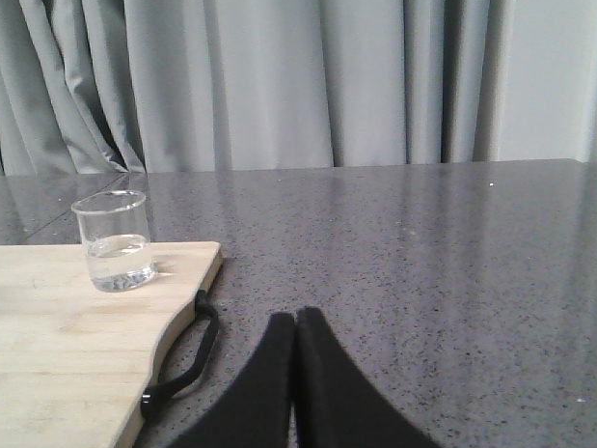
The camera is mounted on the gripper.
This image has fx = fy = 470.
**Question:** What's the length of the vector from the spot at (568,94) to the spot at (501,398), in centimetres? Tell me briefly.
**Answer:** Roughly 57.9 cm in a straight line.

**Question:** What's the length of the vector from the spot at (39,221) to the spot at (74,113), in centimetres? Tell me briefly.
**Answer:** Roughly 23.5 cm in a straight line.

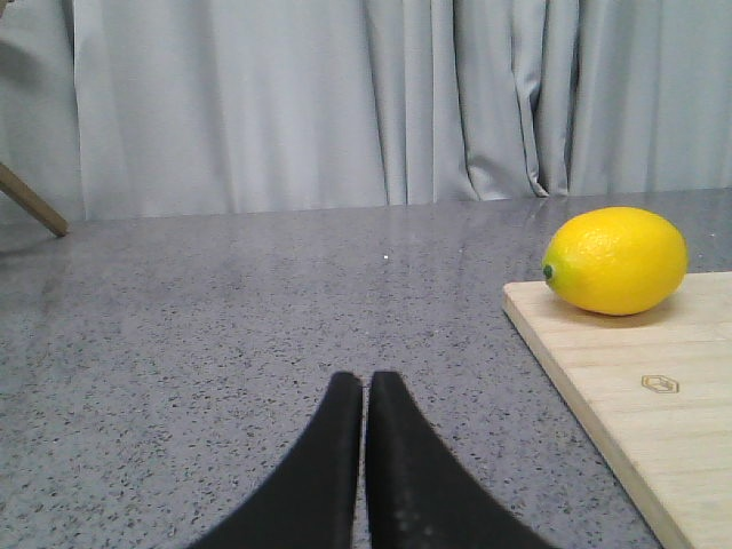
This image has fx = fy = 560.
**Question:** What's the length of the vector from the spot at (412,498) to the spot at (613,236), in centimetres? Tell me briefly.
**Answer:** Roughly 27.9 cm in a straight line.

**Question:** What's the length of the vector from the spot at (404,482) to the spot at (241,305), in centimetres? Tell me briefly.
**Answer:** Roughly 36.8 cm in a straight line.

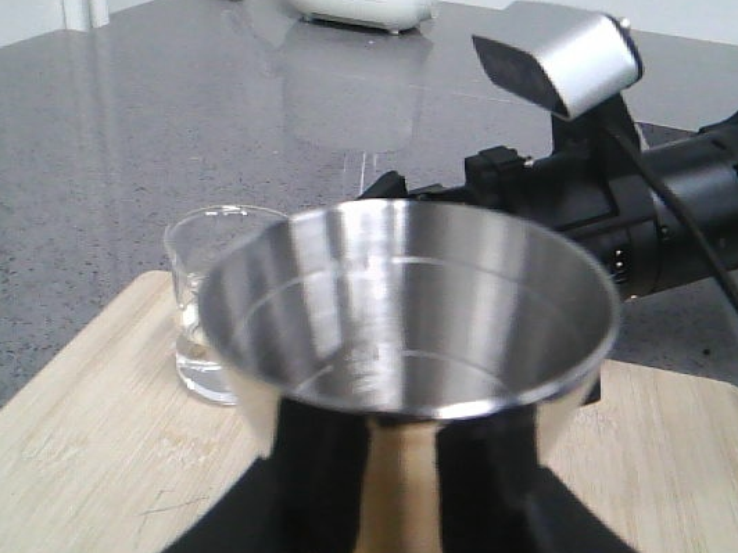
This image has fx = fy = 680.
**Question:** What's the length of the vector from the spot at (165,172) to the spot at (437,236), in centimetres? Tell me briefly.
**Answer:** Roughly 40.6 cm in a straight line.

**Question:** What's the length of the vector from the spot at (659,151) to the spot at (432,191), in centimetres? Tell me briefly.
**Answer:** Roughly 10.1 cm in a straight line.

